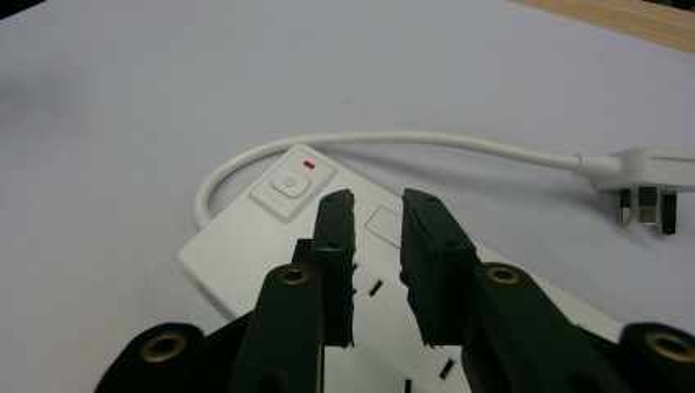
Q: Please report the distance between the lens and the square power button. Use inches. Tell me briefly.
A: Roughly 6.9 inches from the viewpoint.
Q: How far is the point at (x=281, y=180) located from the point at (x=289, y=216), in inches? Tell me briefly.
A: 0.8 inches or so.
Q: What distance is there between the point at (x=71, y=246) and the point at (x=690, y=257), in inches? Tell me briefly.
A: About 12.5 inches.
Q: Please compute the straight-line distance between the three-pin plug located at (x=643, y=185) and the point at (x=394, y=238). Use inches. Tell me briefly.
A: The distance is about 4.6 inches.
